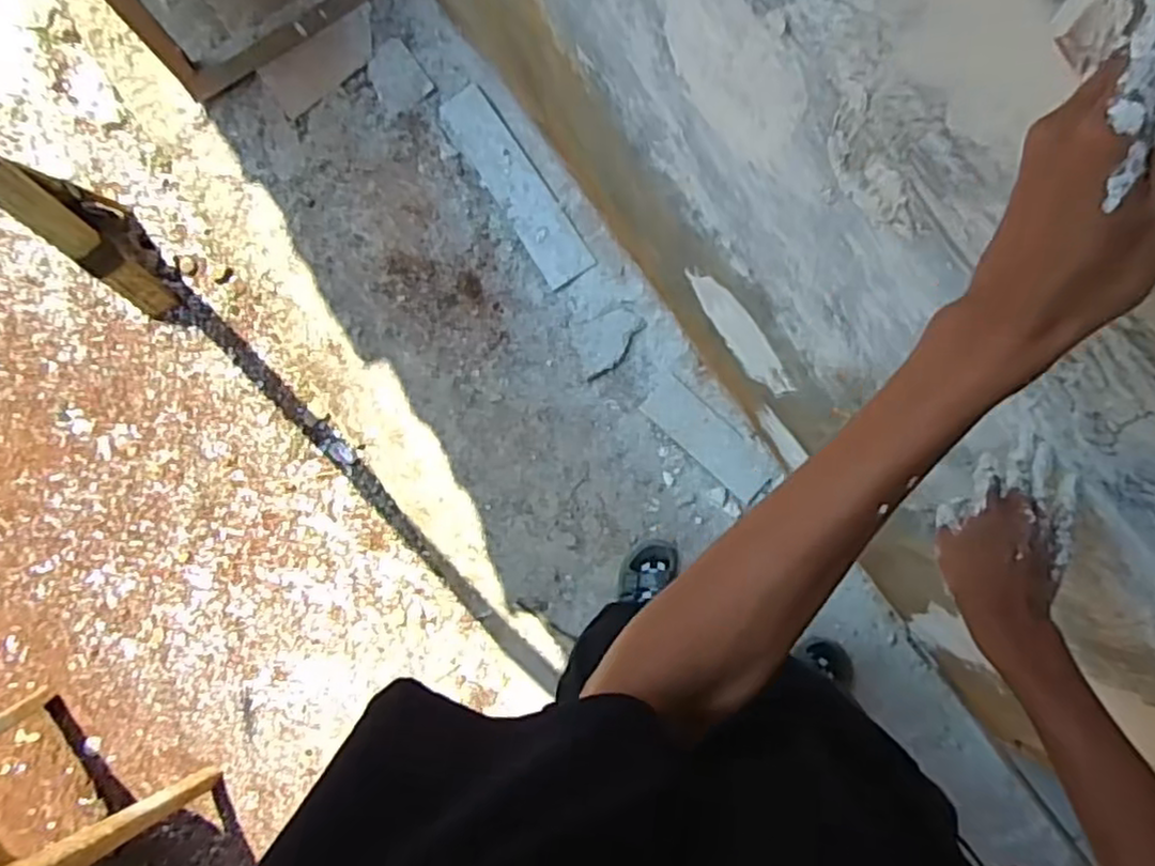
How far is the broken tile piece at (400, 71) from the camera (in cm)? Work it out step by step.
Edges: (376, 48), (416, 105)
Actual size ≈ 15.6 cm
Size in pixels = √((416 - 376)² + (105 - 48)²) = 70 px
Focal length ≈ 720 px
Distance = focal length · actual size / size in pixels = 720 · 15.6 / 70 = 160.5 cm
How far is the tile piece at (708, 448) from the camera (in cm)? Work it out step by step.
Edges: (653, 382), (767, 486)
Actual size ≈ 32.2 cm
Size in pixels = √((767 - 653)² + (486 - 382)²) = 154 px
Distance = focal length · actual size / size in pixels = 720 · 32.2 / 154 = 150.5 cm
